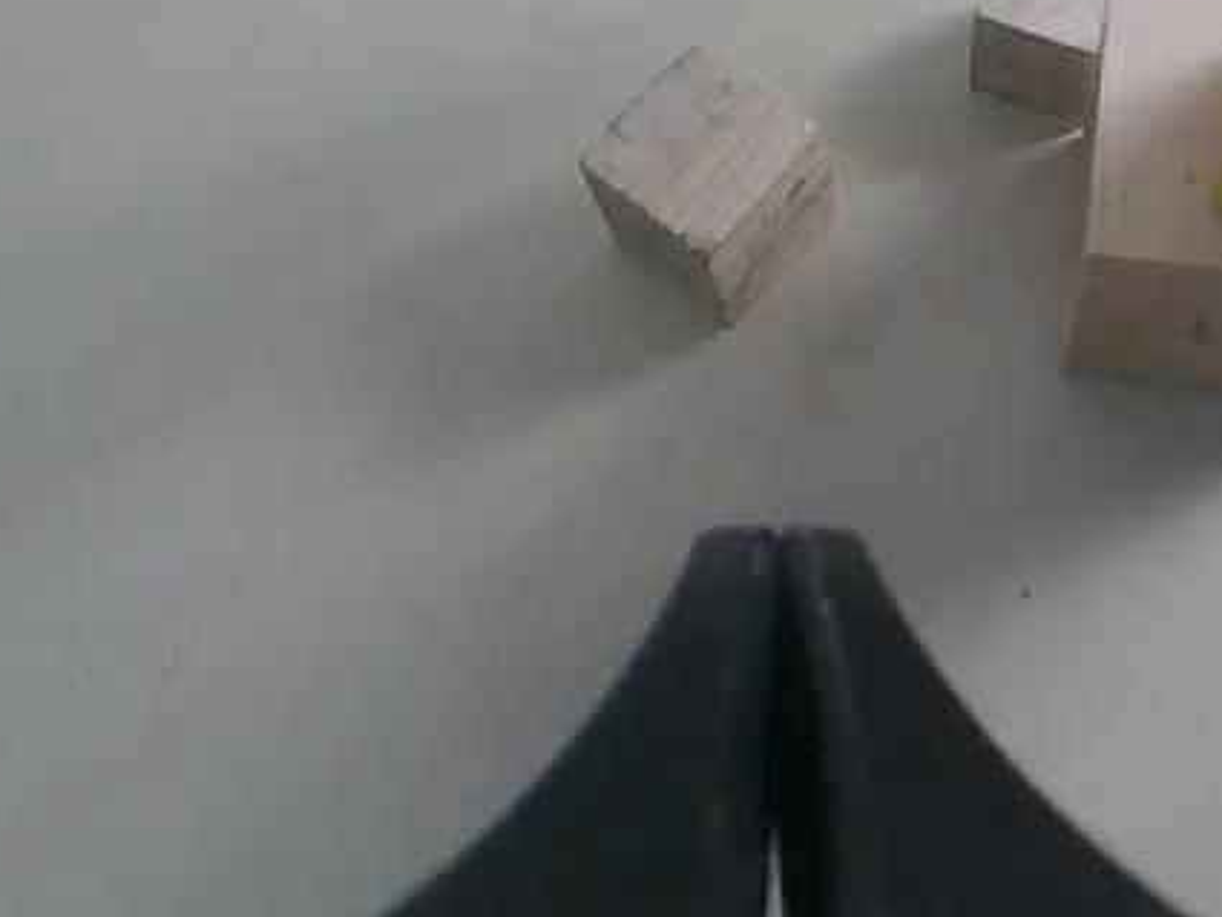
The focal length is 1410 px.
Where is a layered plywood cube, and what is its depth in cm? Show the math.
Location: (708, 176)
Edges: (630, 107), (795, 254)
Span in the image = √((795 − 630)² + (254 − 107)²) = 221 px
Physical span ≈ 6.5 cm
Depth = focal length × physical span ÷ span in the image = 1410 × 6.5 ÷ 221 = 41.5 cm
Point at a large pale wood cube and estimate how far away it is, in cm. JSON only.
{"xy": [1206, 300], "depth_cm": 34.3}
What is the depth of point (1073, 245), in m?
0.418
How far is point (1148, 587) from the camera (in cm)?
37.3
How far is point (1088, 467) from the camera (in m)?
0.389
